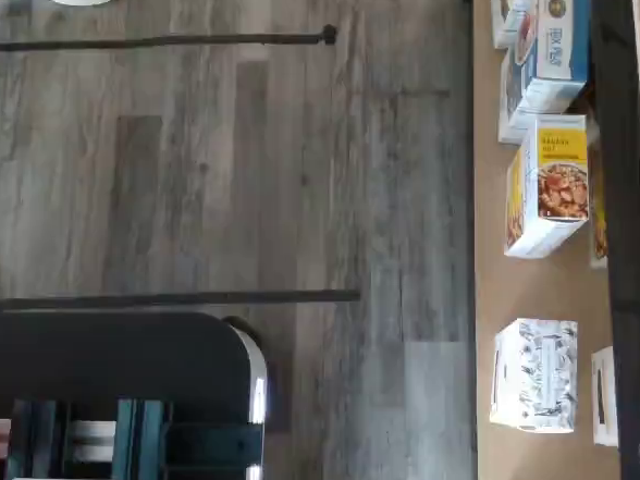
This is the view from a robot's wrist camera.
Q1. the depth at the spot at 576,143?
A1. ~77.1 centimetres

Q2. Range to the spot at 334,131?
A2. ~110.7 centimetres

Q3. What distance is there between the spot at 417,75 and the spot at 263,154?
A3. ~29.2 centimetres

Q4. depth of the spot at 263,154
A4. ~111.1 centimetres

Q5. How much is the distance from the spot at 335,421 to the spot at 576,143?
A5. ~52.6 centimetres

